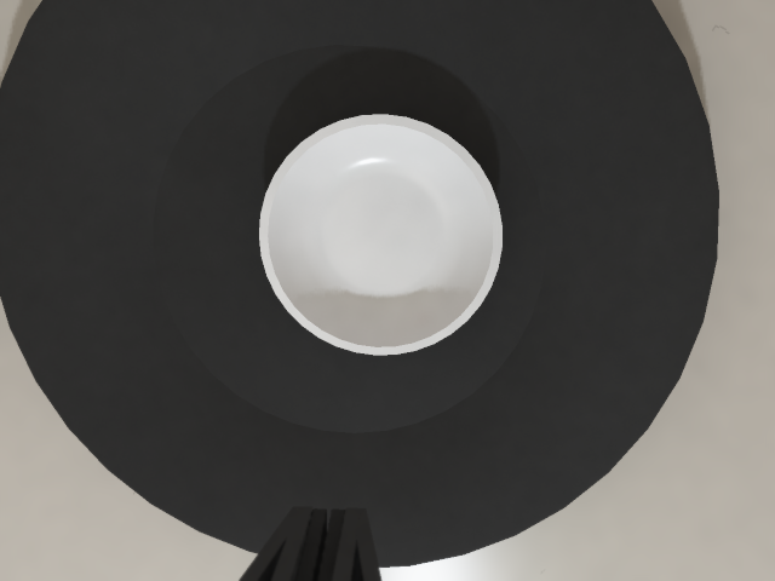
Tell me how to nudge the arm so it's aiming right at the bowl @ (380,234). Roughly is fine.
4 millimeters right, then 32 millimeters up
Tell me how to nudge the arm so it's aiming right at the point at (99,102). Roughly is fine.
90 millimeters left, then 77 millimeters up
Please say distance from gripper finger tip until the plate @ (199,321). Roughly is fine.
146 millimeters
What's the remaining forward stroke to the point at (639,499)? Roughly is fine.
133 millimeters
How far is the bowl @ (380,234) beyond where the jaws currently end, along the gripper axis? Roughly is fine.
123 millimeters
